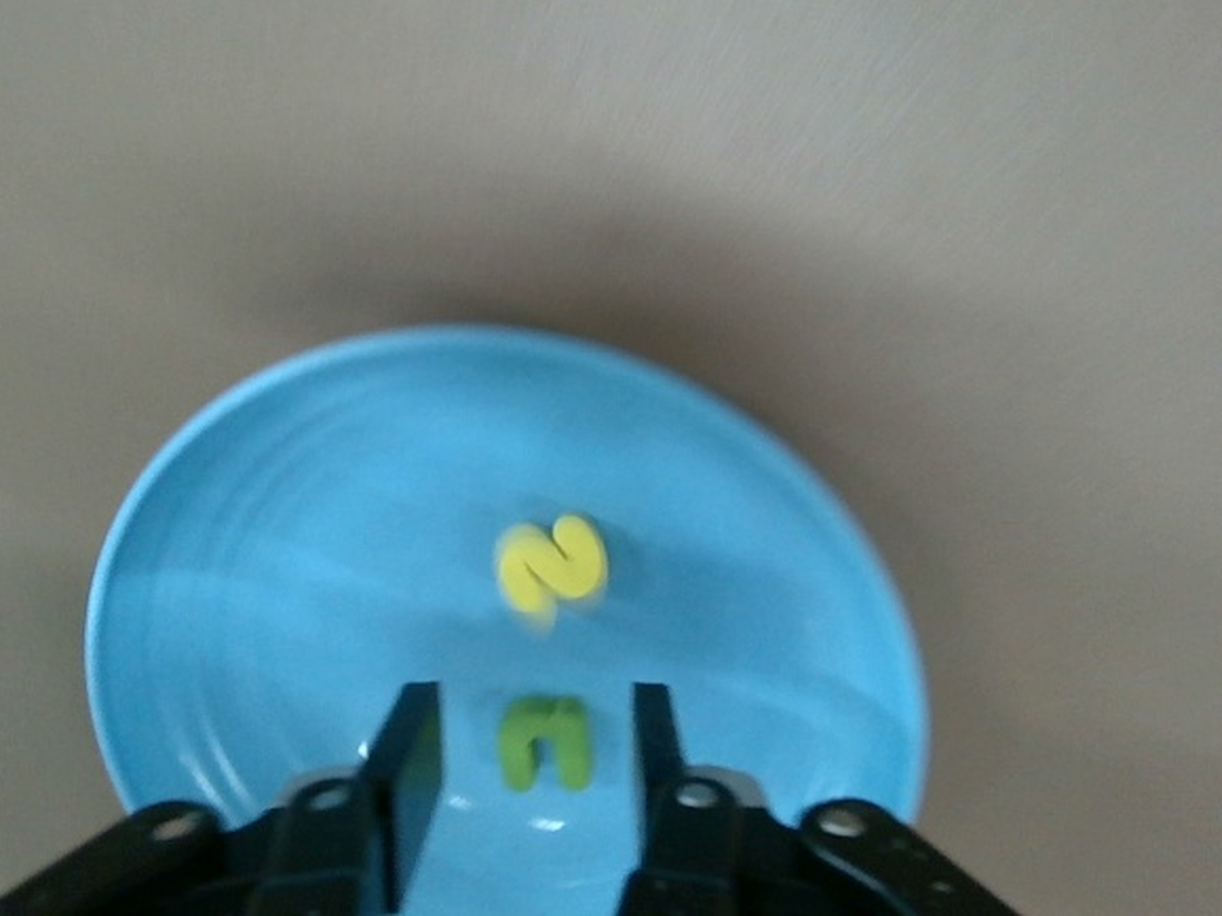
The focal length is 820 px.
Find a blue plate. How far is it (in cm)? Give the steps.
Pixel: (294, 568)
Opposite edges: (89, 621), (904, 621)
Size in the image = 904 - 89 = 815 px
Physical size ~ 18.2 cm
Distance = focal length * physical size / size in the image = 820 * 18.2 / 815 = 18.3 cm
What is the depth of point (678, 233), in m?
0.18
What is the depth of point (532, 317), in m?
0.18
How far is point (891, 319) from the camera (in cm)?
17.7
